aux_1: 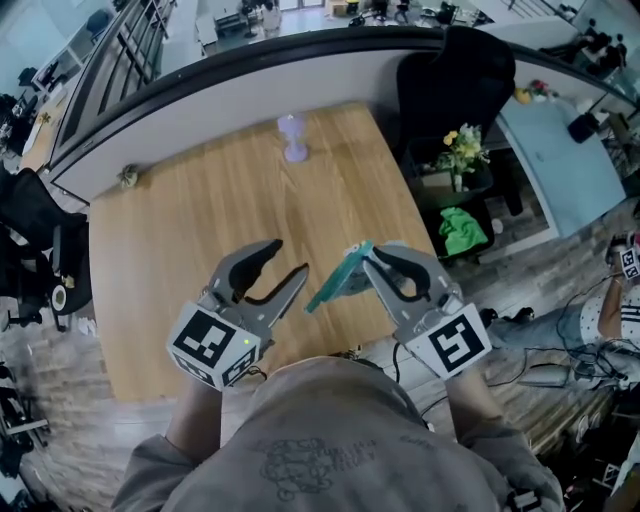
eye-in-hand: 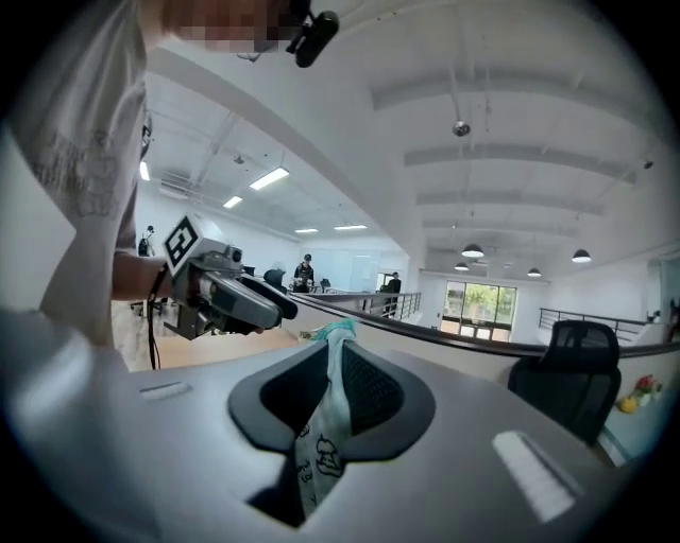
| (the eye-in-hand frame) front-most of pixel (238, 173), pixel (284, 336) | pixel (284, 336) |
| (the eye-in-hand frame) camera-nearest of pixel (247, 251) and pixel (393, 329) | pixel (393, 329) |
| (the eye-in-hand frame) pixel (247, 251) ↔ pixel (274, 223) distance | 1.60 meters |
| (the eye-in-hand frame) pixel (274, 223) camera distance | 6.45 meters |
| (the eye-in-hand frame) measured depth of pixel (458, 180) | 2.82 meters |
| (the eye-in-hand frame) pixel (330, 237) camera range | 6.55 meters |
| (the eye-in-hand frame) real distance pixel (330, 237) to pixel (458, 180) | 4.81 meters |
